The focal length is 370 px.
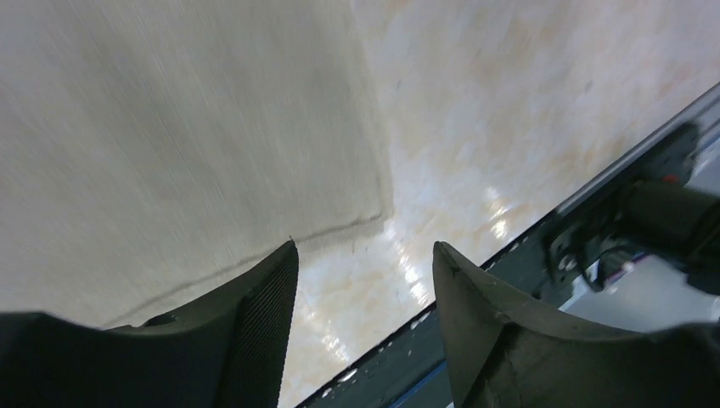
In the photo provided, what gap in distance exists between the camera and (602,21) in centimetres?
24.0

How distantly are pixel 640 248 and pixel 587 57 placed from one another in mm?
178

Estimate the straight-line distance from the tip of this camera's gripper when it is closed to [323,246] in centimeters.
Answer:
6.0

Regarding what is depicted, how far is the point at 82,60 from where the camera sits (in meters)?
0.125

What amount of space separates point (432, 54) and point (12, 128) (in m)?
0.176

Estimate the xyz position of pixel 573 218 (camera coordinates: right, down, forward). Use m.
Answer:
(0.173, 0.012, 0.304)

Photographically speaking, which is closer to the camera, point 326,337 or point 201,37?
point 201,37

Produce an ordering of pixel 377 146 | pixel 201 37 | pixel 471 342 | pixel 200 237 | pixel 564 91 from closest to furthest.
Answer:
pixel 471 342 → pixel 201 37 → pixel 200 237 → pixel 377 146 → pixel 564 91

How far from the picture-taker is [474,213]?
0.253m

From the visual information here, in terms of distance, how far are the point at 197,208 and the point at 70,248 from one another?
49 mm

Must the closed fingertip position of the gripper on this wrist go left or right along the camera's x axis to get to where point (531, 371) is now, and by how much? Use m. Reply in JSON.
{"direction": "right", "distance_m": 0.027}

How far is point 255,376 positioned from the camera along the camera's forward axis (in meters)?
0.089

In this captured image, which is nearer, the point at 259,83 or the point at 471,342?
the point at 471,342

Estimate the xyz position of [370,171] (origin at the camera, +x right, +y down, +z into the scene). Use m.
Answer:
(0.002, -0.018, 0.199)

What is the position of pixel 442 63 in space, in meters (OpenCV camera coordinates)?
(0.041, -0.075, 0.195)

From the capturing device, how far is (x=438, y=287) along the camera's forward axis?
13.6cm

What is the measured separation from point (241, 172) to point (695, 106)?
1.365 ft

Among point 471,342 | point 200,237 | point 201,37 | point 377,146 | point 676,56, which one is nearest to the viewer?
point 471,342

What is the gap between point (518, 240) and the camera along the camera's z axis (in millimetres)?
294

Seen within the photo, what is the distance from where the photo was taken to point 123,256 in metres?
0.156

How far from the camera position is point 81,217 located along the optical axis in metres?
0.143

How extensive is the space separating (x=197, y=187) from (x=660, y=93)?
1.204 feet

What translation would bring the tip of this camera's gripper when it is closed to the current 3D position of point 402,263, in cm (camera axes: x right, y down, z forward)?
(2.4, 1.9, 9.0)

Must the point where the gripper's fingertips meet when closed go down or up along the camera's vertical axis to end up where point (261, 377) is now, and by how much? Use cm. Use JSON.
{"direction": "down", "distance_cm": 2.6}

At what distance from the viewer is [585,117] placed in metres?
0.271

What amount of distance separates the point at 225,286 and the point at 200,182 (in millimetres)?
77

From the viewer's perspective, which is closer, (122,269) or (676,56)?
(122,269)
